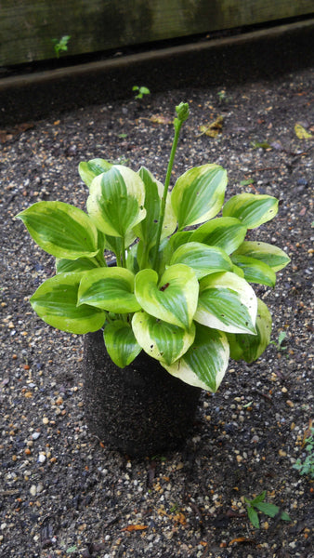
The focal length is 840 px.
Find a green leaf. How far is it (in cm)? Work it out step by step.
Pixel: (153, 212)
Edges: (146, 168), (146, 266)
Apparent size = 266 - 168 = 98 px
Physical size ≈ 12.5 cm
Depth = focal length × physical size / apparent size = 840 × 12.5 / 98 = 107.1 cm
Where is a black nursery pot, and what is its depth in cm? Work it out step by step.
Pixel: (136, 402)
Edges: (84, 363), (185, 439)
Apparent size = √((185 - 84)² + (439 - 363)²) = 126 px
Physical size ≈ 17.3 cm
Depth = focal length × physical size / apparent size = 840 × 17.3 / 126 = 115.3 cm
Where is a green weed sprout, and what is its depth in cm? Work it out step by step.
Pixel: (263, 509)
Edges: (245, 504), (290, 518)
Apparent size = √((290 - 245)² + (518 - 504)²) = 47 px
Physical size ≈ 6.5 cm
Depth = focal length × physical size / apparent size = 840 × 6.5 / 47 = 116.2 cm
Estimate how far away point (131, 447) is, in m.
1.198
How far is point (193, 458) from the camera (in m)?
1.228
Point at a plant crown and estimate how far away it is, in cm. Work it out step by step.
Pixel: (159, 268)
Edges: (22, 212), (270, 318)
Apparent size = √((270 - 22)² + (318 - 212)²) = 270 px
Physical size ≈ 32.7 cm
Depth = focal length × physical size / apparent size = 840 × 32.7 / 270 = 101.7 cm
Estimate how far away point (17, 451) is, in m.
1.237
